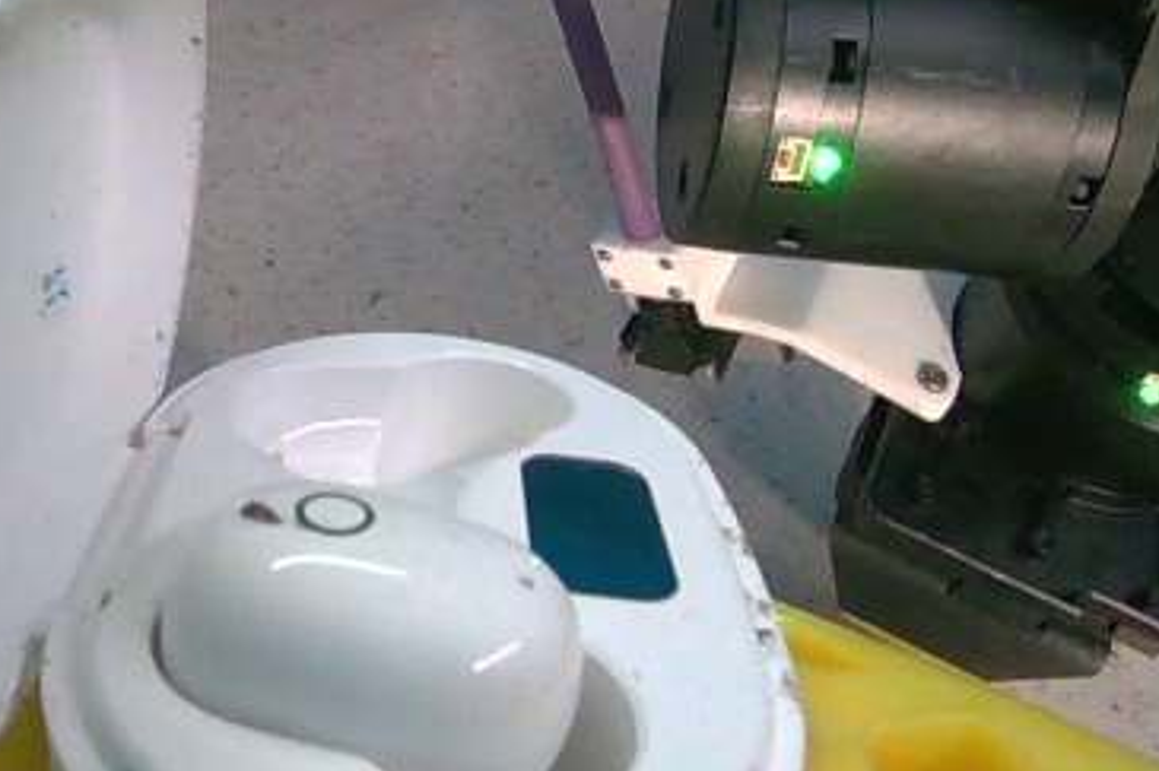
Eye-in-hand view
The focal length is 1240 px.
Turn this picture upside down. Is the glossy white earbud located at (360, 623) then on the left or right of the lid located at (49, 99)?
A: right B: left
B
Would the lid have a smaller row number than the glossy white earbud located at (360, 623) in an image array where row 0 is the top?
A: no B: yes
B
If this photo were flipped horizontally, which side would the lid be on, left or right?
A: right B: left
A
